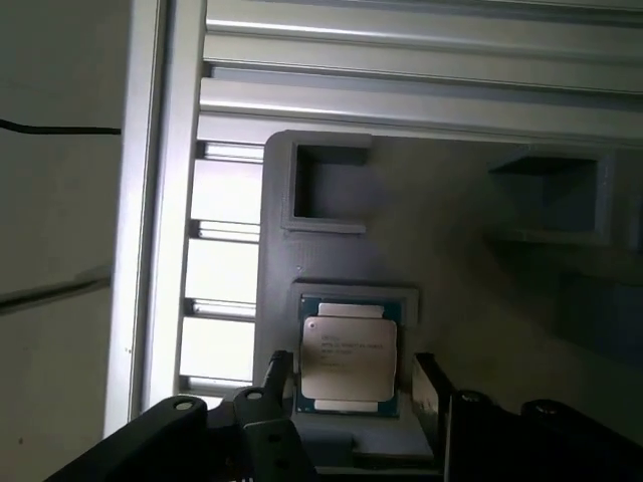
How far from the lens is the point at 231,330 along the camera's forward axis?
198 millimetres

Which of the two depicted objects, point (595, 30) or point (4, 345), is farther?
point (4, 345)

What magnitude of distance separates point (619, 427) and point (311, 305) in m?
0.161

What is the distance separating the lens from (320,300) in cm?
18.0

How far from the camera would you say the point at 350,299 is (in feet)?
0.588

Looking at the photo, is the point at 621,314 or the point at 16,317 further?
the point at 16,317

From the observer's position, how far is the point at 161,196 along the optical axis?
0.653ft

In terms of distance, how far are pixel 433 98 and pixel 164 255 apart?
154 mm

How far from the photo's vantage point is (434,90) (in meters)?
0.194

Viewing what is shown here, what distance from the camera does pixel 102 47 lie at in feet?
3.316

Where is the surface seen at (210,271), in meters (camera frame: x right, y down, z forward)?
(-0.056, 0.013, 0.198)

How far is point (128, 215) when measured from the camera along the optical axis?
19.6 centimetres

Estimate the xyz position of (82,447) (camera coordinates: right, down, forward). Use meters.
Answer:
(-0.640, 0.539, 1.049)

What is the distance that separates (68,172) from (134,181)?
3.325ft

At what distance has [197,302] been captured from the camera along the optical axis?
0.200 meters

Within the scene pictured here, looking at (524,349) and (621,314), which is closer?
(621,314)

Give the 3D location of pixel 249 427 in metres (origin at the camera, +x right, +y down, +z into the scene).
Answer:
(-0.017, 0.043, 0.094)

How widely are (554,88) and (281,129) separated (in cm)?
13.5

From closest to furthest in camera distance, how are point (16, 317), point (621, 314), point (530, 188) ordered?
point (621, 314) → point (530, 188) → point (16, 317)

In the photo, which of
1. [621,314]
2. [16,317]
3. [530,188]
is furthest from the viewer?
[16,317]

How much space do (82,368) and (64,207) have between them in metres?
0.425

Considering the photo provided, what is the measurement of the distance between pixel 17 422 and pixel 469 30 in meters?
1.361

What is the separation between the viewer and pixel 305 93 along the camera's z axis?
0.638 ft
